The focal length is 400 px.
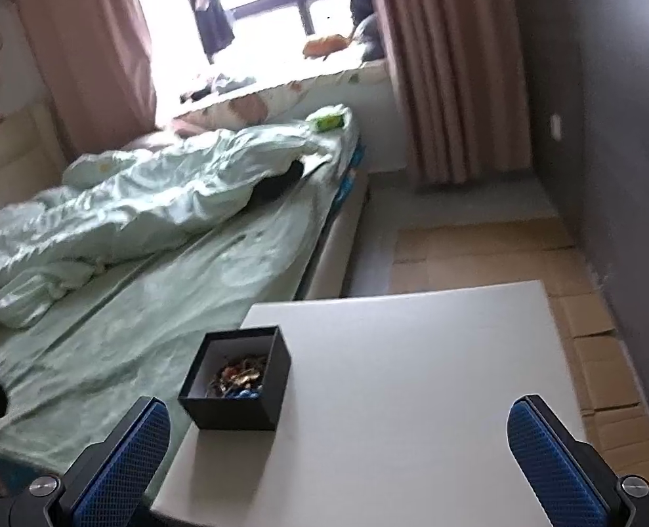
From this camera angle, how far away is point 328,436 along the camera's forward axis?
39.1cm

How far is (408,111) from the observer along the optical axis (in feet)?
5.462

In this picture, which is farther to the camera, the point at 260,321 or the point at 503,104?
the point at 503,104

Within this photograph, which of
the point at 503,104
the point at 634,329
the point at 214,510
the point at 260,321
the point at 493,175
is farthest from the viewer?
the point at 493,175

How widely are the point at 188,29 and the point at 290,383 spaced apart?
2940 mm

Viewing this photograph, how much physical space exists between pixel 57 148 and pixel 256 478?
2642 millimetres

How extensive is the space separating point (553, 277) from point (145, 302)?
45.19 inches

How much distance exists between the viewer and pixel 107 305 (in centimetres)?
77.0

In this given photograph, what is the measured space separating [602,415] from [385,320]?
2.029 ft

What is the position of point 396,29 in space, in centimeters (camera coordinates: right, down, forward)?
(29.2, -98.6, 147.1)

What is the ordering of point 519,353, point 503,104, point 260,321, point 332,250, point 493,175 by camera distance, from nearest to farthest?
point 519,353, point 260,321, point 332,250, point 503,104, point 493,175

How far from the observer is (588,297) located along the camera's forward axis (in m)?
1.008

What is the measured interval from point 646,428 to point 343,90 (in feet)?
5.806

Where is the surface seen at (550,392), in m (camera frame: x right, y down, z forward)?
(0.230, 0.130, 0.349)

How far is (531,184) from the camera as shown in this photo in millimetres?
1699

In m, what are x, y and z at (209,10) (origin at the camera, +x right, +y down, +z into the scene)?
(-0.679, -1.481, 1.959)

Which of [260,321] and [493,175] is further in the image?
[493,175]

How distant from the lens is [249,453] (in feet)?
1.289

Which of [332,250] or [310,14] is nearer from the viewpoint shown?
[332,250]

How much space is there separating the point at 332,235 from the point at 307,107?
982 mm

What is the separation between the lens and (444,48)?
146.0cm

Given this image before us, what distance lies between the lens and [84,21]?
1.662 meters

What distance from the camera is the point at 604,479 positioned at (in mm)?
61
